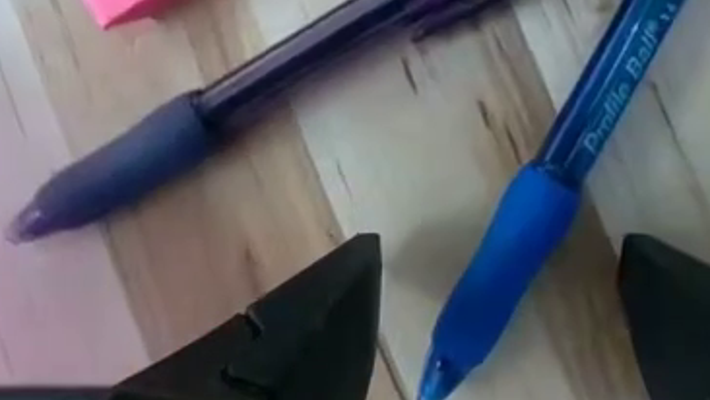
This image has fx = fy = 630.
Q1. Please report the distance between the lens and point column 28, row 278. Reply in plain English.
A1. It's 13.4 cm away.

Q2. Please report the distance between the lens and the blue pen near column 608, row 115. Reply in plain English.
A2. It's 9.4 cm away.

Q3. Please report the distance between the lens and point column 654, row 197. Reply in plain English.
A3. It's 10.2 cm away.

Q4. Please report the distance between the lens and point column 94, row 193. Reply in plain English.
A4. It's 12.3 cm away.

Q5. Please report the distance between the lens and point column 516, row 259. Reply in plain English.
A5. It's 9.9 cm away.

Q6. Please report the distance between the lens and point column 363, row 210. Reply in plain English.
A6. It's 11.6 cm away.

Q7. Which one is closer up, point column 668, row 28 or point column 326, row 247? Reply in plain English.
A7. The nearer one is point column 668, row 28.

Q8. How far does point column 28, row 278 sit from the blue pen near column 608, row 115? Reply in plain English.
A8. Straight line: 11.3 cm.

